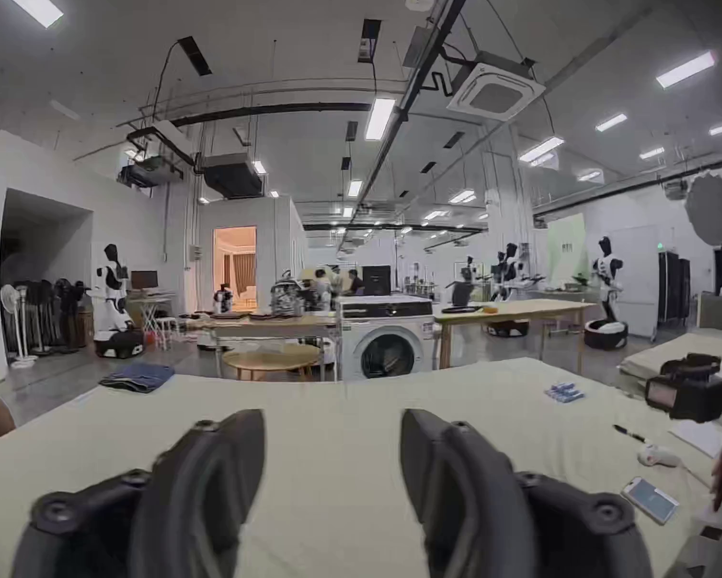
> Depth reading at the spot at pixel (505, 240)? Use meters. Digits only.
6.46
> Depth reading at the spot at pixel (107, 388)? Use meters. Digits only.
0.69
> Depth reading at the spot at pixel (143, 215)? Use meters. Digits only.
4.59
> Depth reading at the spot at pixel (289, 241)? Use meters. Digits only.
6.46
> Depth reading at the spot at pixel (136, 390)? Use meters. Digits only.
0.73
